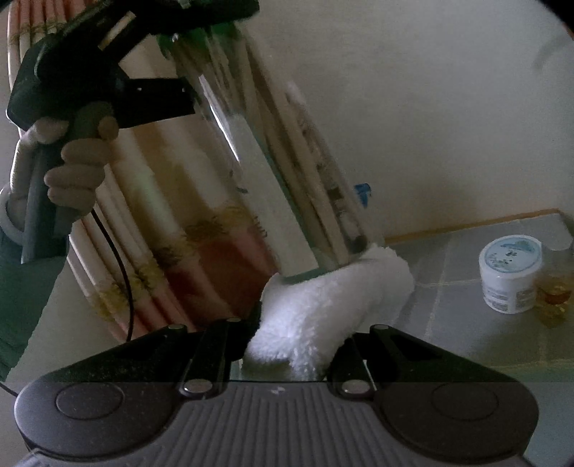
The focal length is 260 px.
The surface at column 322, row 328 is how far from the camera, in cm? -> Roughly 8.3 cm.
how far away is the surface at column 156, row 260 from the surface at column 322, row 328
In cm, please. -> The distance is about 51.1 cm.
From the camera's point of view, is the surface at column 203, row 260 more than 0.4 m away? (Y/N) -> Y
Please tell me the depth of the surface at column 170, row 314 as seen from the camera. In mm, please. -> About 508 mm from the camera.
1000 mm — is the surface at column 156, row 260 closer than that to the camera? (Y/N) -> Y
